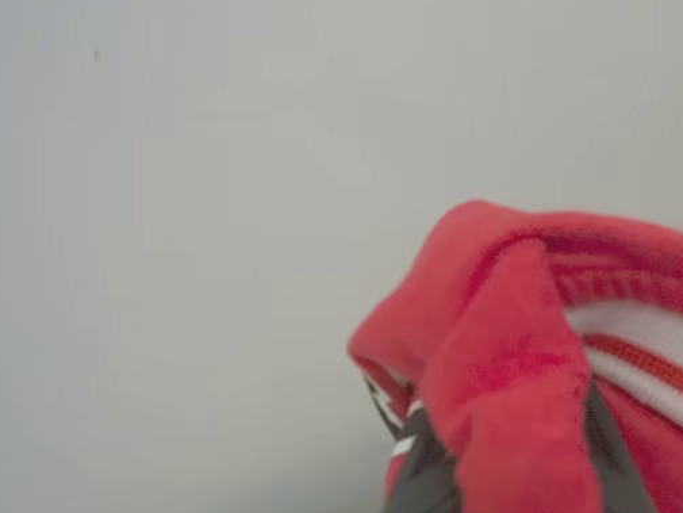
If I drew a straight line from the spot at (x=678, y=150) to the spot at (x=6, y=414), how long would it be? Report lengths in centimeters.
54.6 cm
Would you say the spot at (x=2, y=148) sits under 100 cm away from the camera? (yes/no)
yes
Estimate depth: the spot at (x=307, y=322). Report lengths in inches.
21.3 in
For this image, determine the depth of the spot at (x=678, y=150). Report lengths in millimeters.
487 mm
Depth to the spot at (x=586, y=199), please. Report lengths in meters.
0.503 m
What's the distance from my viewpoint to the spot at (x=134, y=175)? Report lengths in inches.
18.5 in
